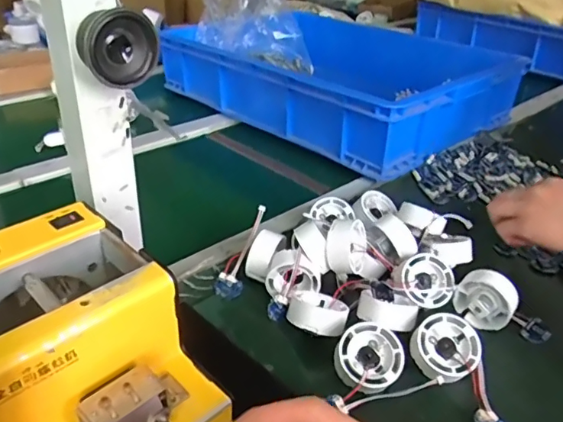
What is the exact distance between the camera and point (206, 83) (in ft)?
3.237

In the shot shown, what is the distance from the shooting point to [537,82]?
48.90 inches

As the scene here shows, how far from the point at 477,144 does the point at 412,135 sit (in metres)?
0.160

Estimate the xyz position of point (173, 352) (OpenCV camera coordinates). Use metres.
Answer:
(-0.073, 0.096, 0.339)

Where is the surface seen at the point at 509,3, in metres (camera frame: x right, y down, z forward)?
(0.562, -0.512, 1.244)

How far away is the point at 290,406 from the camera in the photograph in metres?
0.254

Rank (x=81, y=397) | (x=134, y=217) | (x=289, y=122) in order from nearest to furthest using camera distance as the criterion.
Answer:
(x=81, y=397)
(x=134, y=217)
(x=289, y=122)

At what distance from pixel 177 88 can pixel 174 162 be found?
166 mm

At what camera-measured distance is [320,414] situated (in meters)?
0.250

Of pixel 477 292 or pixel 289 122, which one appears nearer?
pixel 477 292

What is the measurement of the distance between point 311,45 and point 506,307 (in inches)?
30.14

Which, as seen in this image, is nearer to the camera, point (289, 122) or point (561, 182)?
point (561, 182)

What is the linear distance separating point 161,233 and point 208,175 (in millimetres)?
190

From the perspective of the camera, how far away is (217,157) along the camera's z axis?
1.081 m

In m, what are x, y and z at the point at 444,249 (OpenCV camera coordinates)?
(0.179, 0.043, 0.554)

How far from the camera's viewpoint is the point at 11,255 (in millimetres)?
330

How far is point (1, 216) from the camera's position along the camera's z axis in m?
1.043

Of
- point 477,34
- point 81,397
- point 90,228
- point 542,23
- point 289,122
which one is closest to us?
point 81,397

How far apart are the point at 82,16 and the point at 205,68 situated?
62.9cm

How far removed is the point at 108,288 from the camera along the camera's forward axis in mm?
304

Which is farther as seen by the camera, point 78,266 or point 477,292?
point 477,292

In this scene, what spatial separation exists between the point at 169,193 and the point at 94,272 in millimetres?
788

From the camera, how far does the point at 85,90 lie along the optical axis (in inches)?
14.62
